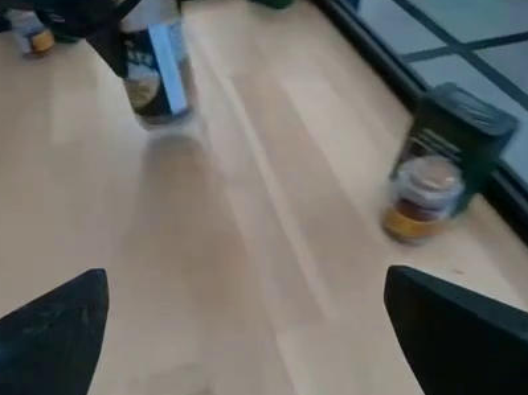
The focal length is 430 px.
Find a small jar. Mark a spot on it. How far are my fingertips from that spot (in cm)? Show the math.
Where the fingertips would meet: pixel (243, 292), depth ~ 10.9 cm
Small jar: pixel (428, 186), depth ~ 27.4 cm
Forward = object depth - fingertip depth = 27.4 - 10.9 = 16.5 cm
Right of the fingertips ~ 13.5 cm
Down from the fingertips ~ -3.9 cm
Distance = sqrt(forward**2 + right**2 + down**2) = sqrt(16.5**2 + 13.5**2 + (-3.9)**2) = 21.7 cm
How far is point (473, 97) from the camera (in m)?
0.28
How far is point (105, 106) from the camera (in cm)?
44.2
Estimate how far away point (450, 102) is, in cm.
28.2
